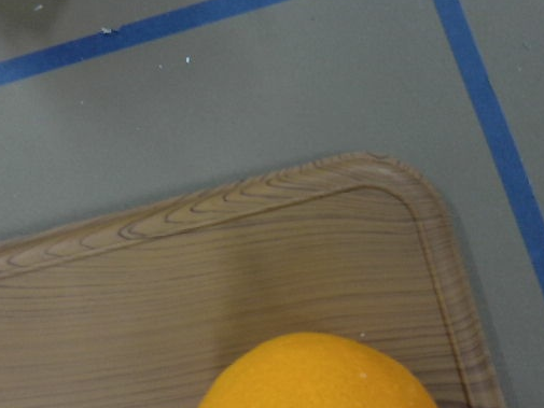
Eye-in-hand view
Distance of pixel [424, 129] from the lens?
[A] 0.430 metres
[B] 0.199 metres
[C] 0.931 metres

B

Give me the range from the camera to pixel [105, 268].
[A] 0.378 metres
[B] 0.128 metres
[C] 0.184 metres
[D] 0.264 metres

C

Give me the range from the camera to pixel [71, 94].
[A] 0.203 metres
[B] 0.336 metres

A

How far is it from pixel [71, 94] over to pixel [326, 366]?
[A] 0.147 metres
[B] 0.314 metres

A

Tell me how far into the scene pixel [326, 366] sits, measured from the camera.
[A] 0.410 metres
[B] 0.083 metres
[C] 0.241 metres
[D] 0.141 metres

D

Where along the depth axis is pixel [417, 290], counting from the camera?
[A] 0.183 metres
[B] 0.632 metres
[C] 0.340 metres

A

